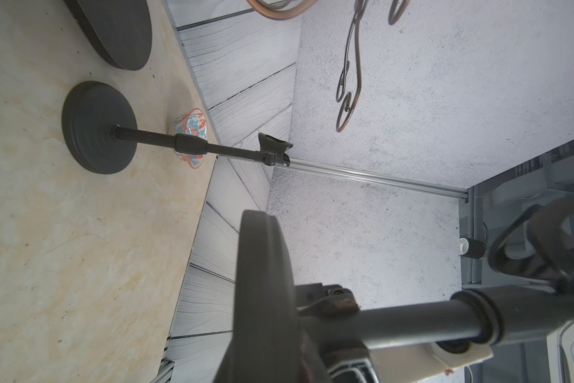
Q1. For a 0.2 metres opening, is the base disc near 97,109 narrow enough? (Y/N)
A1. Y

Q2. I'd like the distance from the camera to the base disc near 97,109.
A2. about 0.29 metres

